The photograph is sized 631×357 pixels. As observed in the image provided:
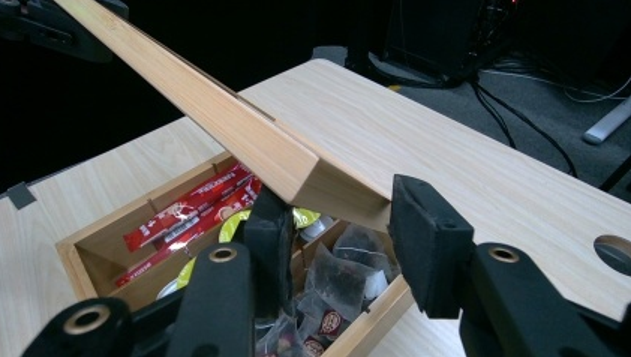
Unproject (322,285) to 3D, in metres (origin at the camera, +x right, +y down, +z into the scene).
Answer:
(0.006, 0.082, 0.250)

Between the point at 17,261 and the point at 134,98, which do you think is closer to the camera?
the point at 17,261

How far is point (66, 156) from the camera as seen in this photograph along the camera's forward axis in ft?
2.617

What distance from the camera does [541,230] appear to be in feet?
1.181

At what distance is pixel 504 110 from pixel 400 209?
178.2cm

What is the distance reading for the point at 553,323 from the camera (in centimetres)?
5.0

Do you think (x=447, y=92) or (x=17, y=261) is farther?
(x=447, y=92)

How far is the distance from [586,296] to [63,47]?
18.25 inches

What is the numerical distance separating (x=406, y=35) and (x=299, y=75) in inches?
51.92

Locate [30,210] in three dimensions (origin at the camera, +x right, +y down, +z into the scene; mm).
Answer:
(-350, 40, 395)

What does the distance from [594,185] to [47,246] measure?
1637 mm

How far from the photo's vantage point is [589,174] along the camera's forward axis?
1.288 m

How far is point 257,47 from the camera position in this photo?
1.226m

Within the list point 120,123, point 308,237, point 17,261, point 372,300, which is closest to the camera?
point 372,300

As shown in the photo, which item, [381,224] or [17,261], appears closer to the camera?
[381,224]

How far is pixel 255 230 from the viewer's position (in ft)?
0.234

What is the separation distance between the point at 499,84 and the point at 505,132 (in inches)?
17.28

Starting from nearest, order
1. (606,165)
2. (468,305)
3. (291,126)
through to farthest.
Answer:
(468,305) → (291,126) → (606,165)

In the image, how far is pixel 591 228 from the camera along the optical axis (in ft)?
1.184

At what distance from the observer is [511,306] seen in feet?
0.175

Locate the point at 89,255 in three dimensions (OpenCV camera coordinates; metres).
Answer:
(-0.200, 0.068, 0.285)

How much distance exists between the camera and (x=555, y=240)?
1.150ft

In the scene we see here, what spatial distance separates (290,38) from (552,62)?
4.632ft
